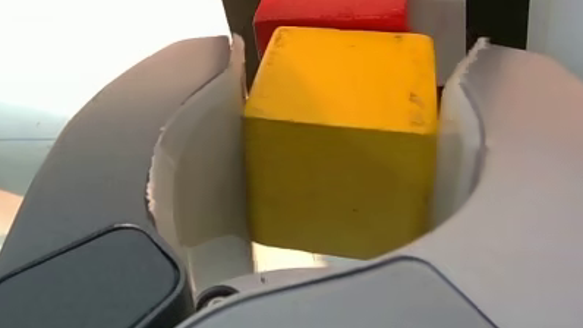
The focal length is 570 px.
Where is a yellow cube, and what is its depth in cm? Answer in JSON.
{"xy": [342, 112], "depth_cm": 11.2}
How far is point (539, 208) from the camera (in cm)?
6.7
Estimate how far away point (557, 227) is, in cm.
6.5
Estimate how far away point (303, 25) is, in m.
0.150
